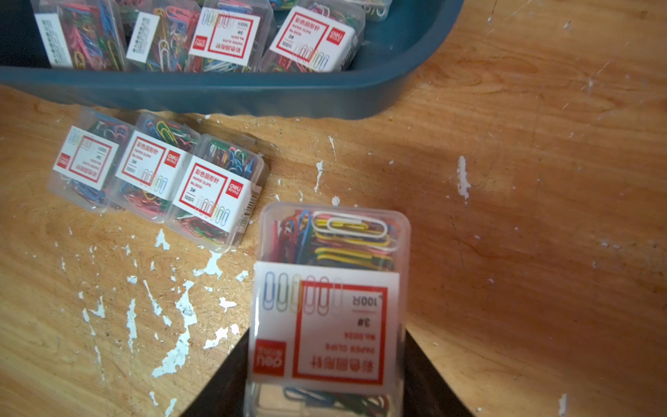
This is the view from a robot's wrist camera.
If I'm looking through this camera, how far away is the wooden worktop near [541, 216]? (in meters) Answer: About 0.155 meters
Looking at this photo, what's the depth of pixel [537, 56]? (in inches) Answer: About 6.6 inches
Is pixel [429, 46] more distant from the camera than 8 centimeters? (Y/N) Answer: Y
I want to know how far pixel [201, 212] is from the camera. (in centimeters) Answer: About 16.3 centimeters
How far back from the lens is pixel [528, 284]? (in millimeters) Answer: About 151 millimeters
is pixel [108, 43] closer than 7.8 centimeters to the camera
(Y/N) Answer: N
